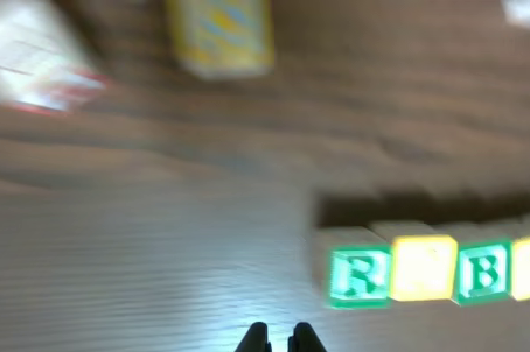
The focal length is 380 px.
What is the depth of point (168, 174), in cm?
17.6
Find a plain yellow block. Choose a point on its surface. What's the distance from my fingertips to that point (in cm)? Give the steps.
Where the fingertips would meet: at (273, 344), depth ≈ 9.5 cm
Plain yellow block: at (423, 273), depth ≈ 17.4 cm
Ahead = object depth - fingertip depth = 17.4 - 9.5 = 7.9 cm
Right of the fingertips ≈ 6.8 cm
Down from the fingertips ≈ -0.5 cm
Distance = √(ahead² + right² + down²) = √(7.9² + 6.8² + (-0.5)²) = 10.4 cm
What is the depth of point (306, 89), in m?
0.179
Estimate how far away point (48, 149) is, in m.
0.166
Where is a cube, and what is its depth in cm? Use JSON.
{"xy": [482, 266], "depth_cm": 17.8}
